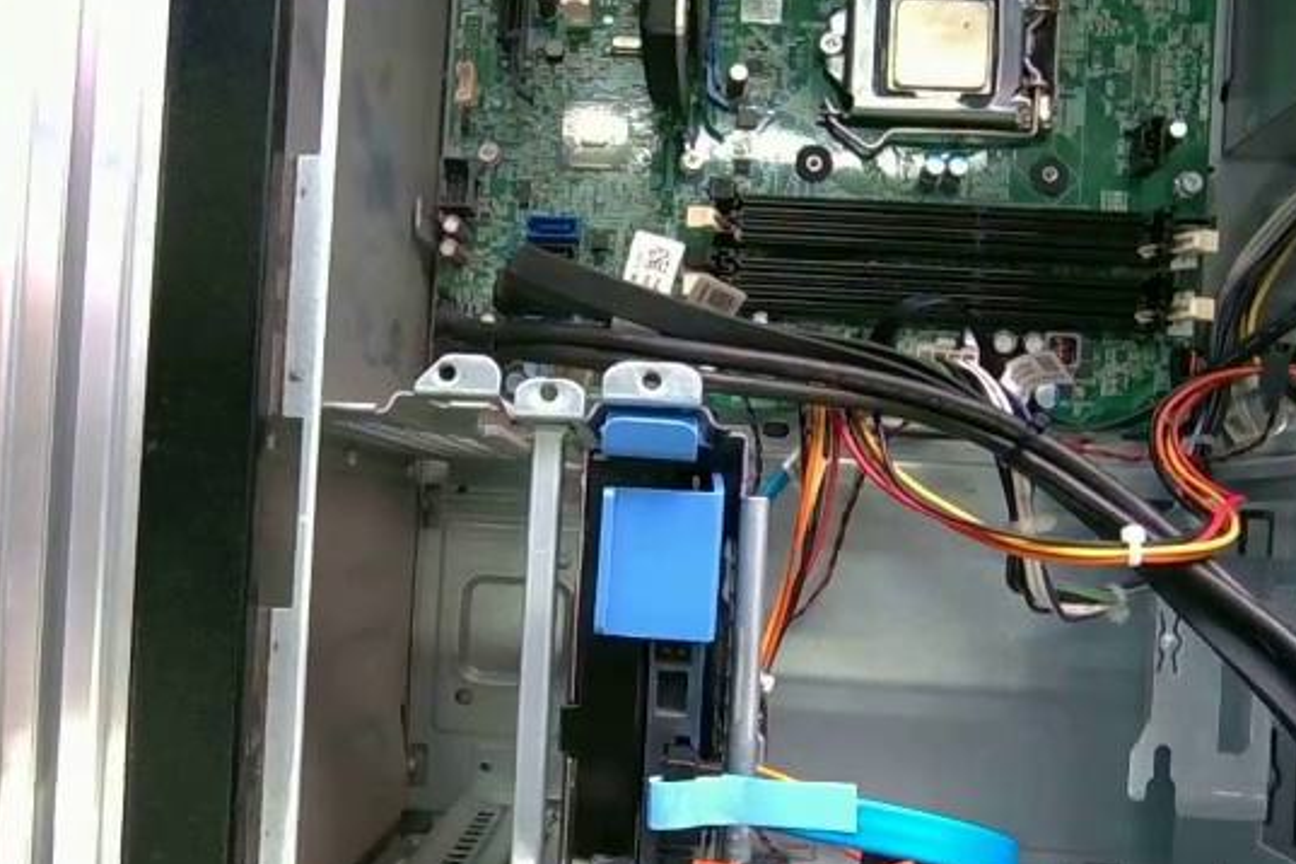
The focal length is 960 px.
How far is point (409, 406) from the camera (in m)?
0.17
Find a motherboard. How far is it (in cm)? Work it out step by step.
Location: (930, 143)
Opposite edges: (446, 166), (1208, 180)
Size in the image = sqrt((1208 - 446)**2 + (180 - 166)**2) = 762 px
Real size ~ 24.2 cm
Distance from the camera = focal length * real size / size in the image = 960 * 24.2 / 762 = 30.5 cm
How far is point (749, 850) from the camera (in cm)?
17.4
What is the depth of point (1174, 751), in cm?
25.7
